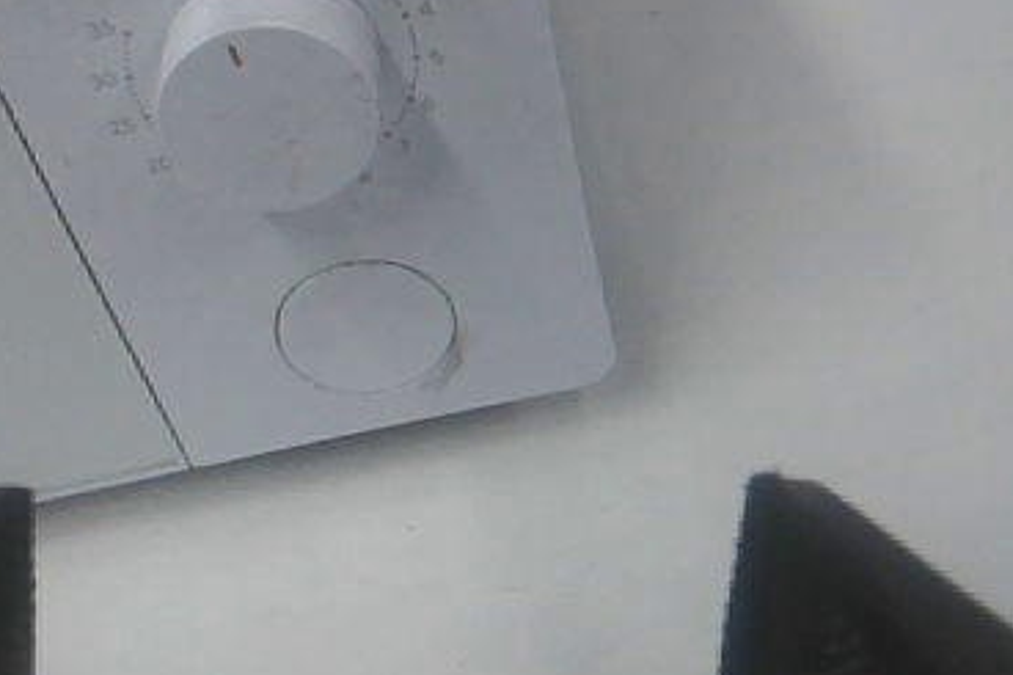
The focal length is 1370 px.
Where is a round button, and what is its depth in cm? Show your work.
Pixel: (364, 329)
Endpoints: (276, 327), (455, 327)
Span in the image = 455 - 276 = 179 px
Real span ≈ 3.5 cm
Distance = focal length × real span / span in the image = 1370 × 3.5 / 179 = 26.8 cm
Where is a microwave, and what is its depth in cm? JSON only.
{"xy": [28, 61], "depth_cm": 23.2}
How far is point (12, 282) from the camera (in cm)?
26.2
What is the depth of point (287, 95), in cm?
21.7
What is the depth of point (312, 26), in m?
0.213
